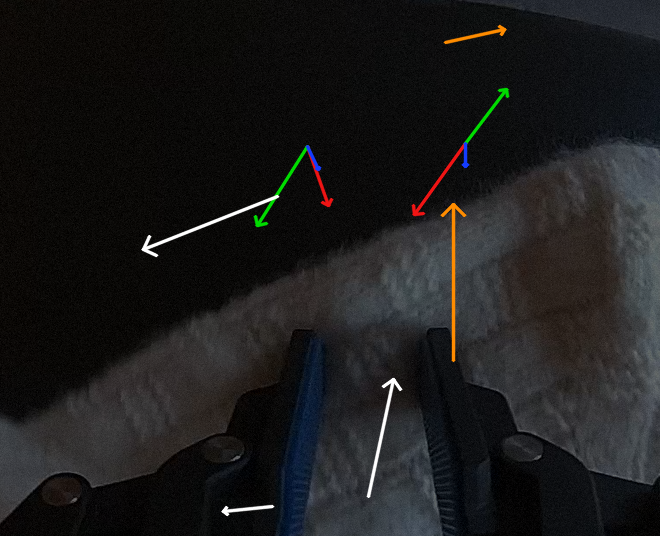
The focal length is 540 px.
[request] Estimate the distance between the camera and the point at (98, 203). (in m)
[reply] 0.162 meters
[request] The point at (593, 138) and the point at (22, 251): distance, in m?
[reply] 0.188 meters
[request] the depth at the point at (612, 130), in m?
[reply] 0.153 meters
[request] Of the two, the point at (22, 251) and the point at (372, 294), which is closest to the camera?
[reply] the point at (372, 294)
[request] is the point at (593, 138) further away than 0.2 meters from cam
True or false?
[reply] false
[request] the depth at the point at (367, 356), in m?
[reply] 0.133 meters
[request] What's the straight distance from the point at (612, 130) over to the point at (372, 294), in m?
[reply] 0.096 meters
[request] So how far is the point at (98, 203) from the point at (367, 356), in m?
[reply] 0.098 meters
